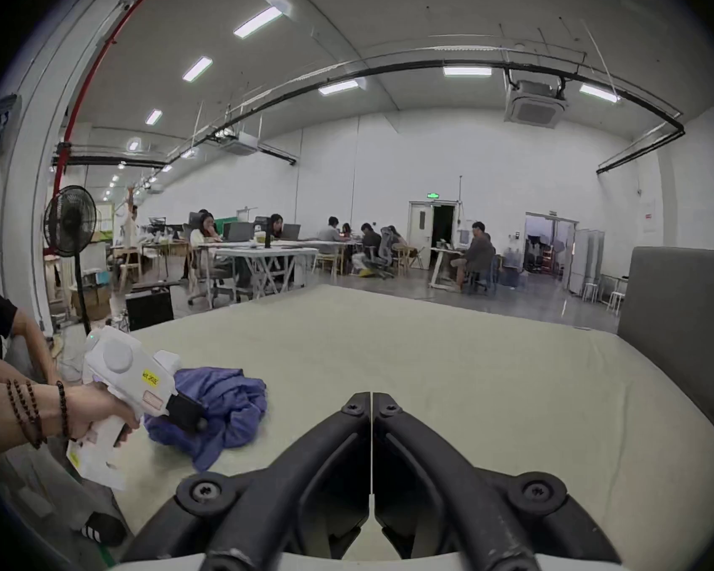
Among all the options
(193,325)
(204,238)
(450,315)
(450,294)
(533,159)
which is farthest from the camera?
(533,159)

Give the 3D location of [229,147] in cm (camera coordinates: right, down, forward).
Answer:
(-348.7, -372.0, 518.3)

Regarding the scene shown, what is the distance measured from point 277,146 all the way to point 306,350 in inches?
412.30

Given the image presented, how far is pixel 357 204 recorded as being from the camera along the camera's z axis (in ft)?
24.906

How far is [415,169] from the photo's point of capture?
21.666 feet

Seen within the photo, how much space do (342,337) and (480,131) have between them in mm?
7640

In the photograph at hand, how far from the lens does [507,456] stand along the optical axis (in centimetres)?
28.7

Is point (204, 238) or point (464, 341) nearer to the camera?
point (464, 341)

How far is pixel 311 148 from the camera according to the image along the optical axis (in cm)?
799.8

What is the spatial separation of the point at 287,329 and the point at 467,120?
7.865 m

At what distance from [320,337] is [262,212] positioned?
998.5 centimetres

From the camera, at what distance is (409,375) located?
575 millimetres

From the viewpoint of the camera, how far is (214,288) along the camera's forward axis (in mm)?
2526

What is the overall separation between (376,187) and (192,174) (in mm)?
8985

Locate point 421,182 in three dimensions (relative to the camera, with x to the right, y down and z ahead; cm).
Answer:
(190.9, -312.2, 661.3)

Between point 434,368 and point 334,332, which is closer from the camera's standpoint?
point 434,368

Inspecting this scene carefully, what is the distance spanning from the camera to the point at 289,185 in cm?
863.3

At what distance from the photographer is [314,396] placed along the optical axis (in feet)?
1.567

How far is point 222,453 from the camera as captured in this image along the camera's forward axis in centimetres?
28.8

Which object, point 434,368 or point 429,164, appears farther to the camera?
point 429,164

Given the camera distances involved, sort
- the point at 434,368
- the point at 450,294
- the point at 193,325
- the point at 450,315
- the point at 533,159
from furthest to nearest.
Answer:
the point at 533,159
the point at 450,294
the point at 450,315
the point at 193,325
the point at 434,368

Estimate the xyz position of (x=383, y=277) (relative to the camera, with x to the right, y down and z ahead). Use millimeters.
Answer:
(559, -182, 5109)

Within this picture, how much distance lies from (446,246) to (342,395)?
430.4 centimetres
